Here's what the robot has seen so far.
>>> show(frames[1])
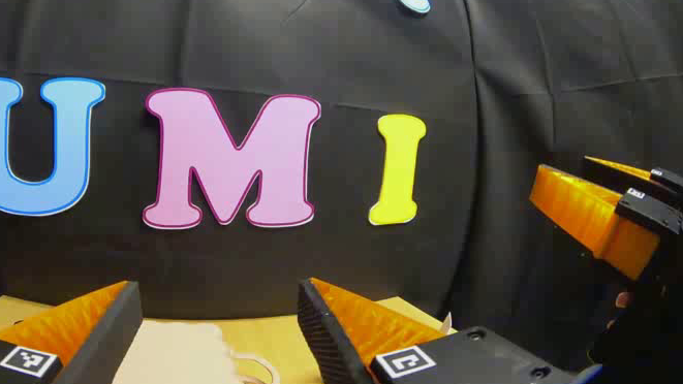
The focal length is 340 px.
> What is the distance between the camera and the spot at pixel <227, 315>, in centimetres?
From the viewpoint of this photo, the spot at pixel <227, 315> is 73.0 cm away.
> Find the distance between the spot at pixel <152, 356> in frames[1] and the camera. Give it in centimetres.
The distance between the camera and the spot at pixel <152, 356> in frames[1] comes out to 38.8 cm.
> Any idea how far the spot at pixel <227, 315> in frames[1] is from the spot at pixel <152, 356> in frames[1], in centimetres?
In the real scene, the spot at pixel <227, 315> in frames[1] and the spot at pixel <152, 356> in frames[1] are separated by 34.7 cm, point to point.
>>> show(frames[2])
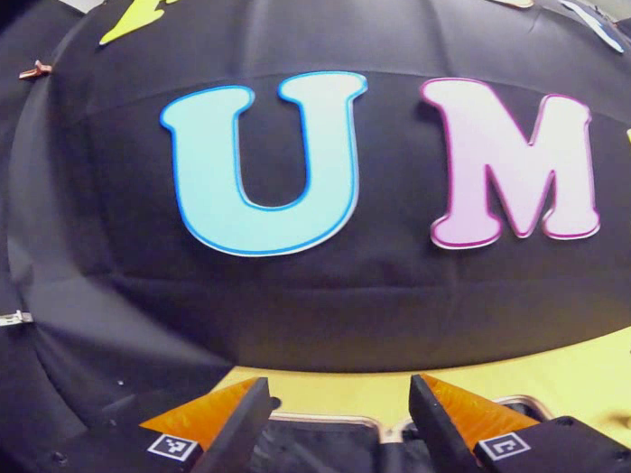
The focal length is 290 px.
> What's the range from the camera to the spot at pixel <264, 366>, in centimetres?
The camera sees the spot at pixel <264, 366> at a depth of 58.9 cm.
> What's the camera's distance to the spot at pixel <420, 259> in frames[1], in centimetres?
The spot at pixel <420, 259> in frames[1] sits 93.3 cm from the camera.
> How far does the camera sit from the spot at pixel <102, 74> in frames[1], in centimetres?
The spot at pixel <102, 74> in frames[1] appears at a camera distance of 45.9 cm.
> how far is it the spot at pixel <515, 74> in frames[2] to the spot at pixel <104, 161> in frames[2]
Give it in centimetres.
The distance separating the spot at pixel <515, 74> in frames[2] and the spot at pixel <104, 161> in frames[2] is roughly 80.7 cm.
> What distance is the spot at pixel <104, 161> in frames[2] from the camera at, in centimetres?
From the lens, the spot at pixel <104, 161> in frames[2] is about 45.9 cm away.
